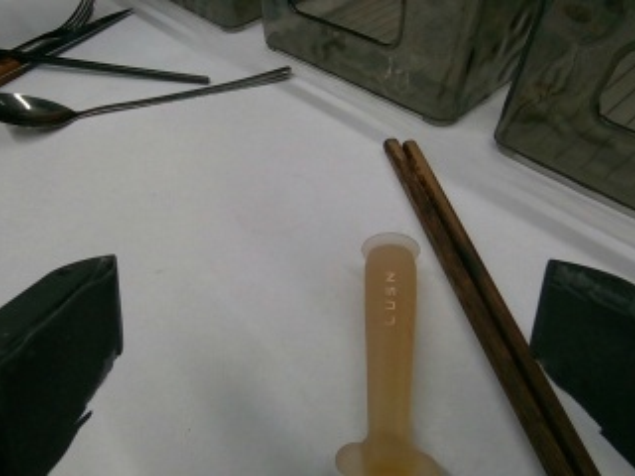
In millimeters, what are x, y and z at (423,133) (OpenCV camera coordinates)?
(53, -52, 222)

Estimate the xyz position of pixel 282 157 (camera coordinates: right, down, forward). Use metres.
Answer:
(-0.018, -0.040, 0.216)

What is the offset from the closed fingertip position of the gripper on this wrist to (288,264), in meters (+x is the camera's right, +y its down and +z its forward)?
(-0.011, 0.004, 0.059)

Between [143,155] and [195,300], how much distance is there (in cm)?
10.1

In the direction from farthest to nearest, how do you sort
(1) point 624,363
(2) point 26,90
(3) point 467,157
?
1. (2) point 26,90
2. (3) point 467,157
3. (1) point 624,363

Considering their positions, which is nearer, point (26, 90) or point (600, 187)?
point (600, 187)

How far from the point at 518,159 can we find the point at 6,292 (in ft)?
0.760

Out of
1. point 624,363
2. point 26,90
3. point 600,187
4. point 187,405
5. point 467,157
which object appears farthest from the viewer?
point 26,90

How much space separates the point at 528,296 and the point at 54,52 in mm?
346

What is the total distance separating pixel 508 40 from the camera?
0.217 metres

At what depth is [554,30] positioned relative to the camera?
16.5 centimetres

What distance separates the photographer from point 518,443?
0.129m

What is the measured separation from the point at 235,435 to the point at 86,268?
81 millimetres

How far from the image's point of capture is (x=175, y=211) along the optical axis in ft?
0.637

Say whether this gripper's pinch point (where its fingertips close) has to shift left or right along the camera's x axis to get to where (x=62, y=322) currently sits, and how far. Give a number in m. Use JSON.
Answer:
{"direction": "left", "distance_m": 0.038}

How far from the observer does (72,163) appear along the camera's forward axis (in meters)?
0.221

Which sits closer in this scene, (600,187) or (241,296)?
(241,296)

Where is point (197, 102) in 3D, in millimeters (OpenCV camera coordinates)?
(-72, -82, 253)

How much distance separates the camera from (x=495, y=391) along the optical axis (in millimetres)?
139

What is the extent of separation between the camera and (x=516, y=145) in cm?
20.2

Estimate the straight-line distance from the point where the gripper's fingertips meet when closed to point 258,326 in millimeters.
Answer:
53

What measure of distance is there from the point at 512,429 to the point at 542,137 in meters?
0.122

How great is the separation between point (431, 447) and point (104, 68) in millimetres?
297

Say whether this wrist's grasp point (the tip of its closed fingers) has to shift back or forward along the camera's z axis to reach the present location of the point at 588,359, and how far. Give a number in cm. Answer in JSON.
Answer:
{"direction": "back", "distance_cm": 3.5}

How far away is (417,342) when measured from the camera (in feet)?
0.493

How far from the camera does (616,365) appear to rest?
0.073 m
